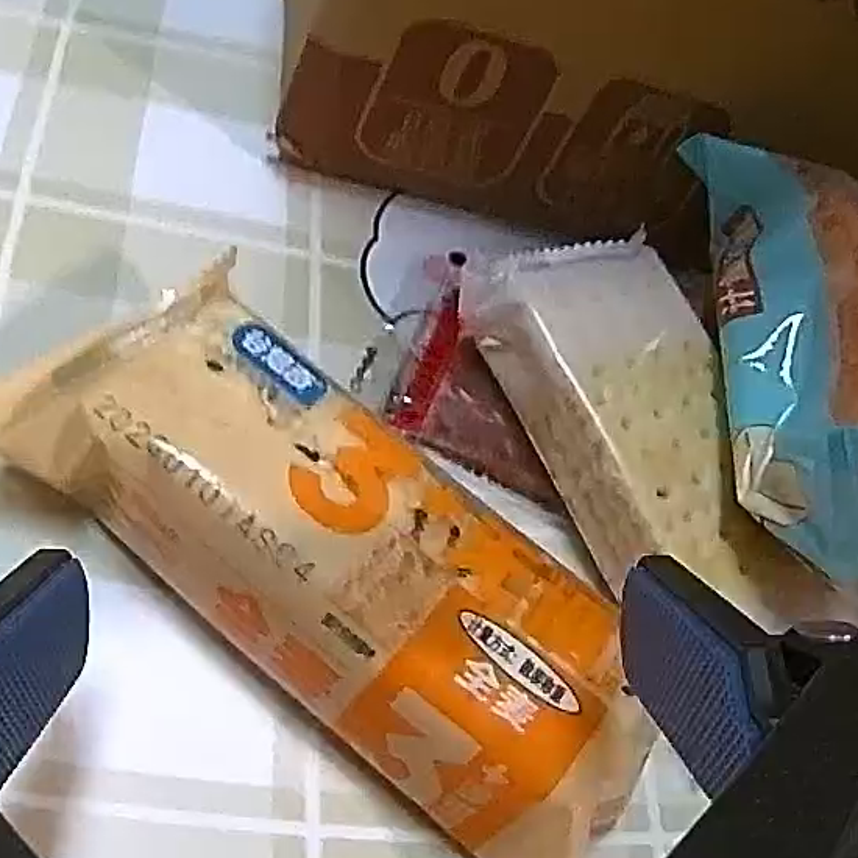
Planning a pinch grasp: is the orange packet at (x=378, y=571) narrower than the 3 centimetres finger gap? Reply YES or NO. NO
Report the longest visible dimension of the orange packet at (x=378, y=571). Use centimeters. 11.8 centimetres
